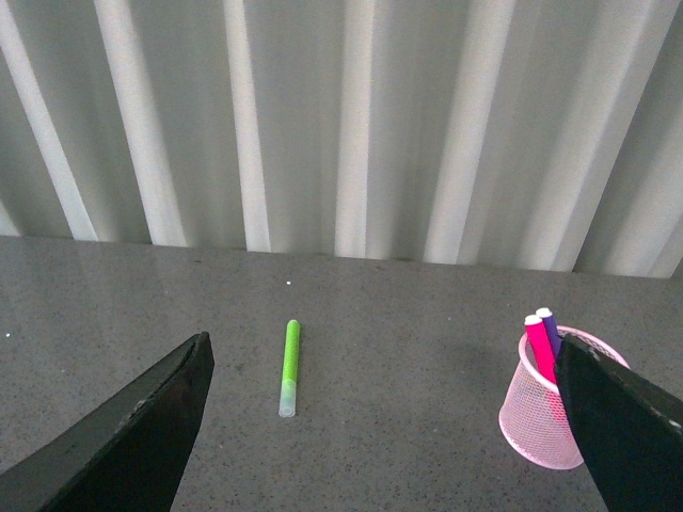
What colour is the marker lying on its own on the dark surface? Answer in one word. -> Green
What's the z-distance of the pink pen located at [539, 346] from the camera, in millimetres? Answer in JSON. -> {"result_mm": 371}
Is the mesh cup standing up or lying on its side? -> The mesh cup is standing upright.
How far apart are the pink pen located at [539, 346] and the point at [302, 450] in real space, point to point, in millimetres? Answer in JSON. -> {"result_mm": 232}
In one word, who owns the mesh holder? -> Unknown
